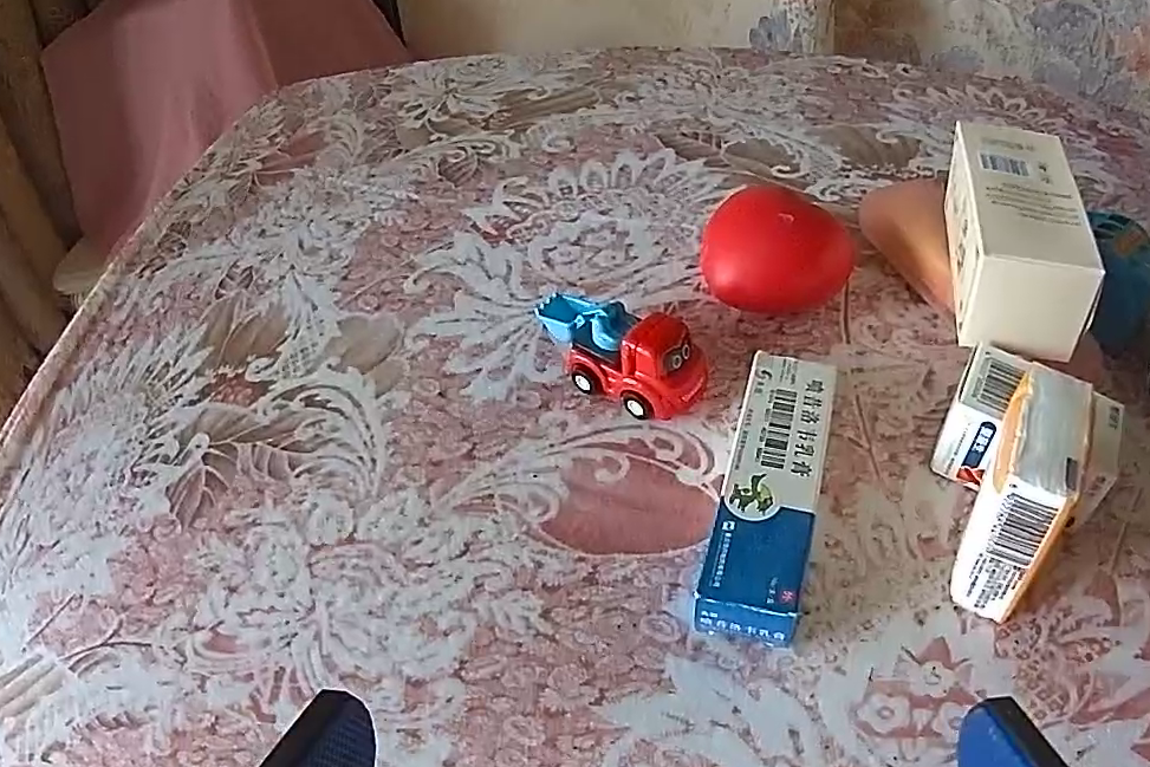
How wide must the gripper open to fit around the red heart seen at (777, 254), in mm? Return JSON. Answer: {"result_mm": 65}
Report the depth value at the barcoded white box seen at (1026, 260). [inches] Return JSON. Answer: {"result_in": 8.9}
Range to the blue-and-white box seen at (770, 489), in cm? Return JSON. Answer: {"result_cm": 24.2}
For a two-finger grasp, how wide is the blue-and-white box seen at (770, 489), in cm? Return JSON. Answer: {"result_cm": 3.2}
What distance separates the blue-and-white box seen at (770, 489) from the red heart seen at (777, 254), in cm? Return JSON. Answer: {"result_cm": 11.1}
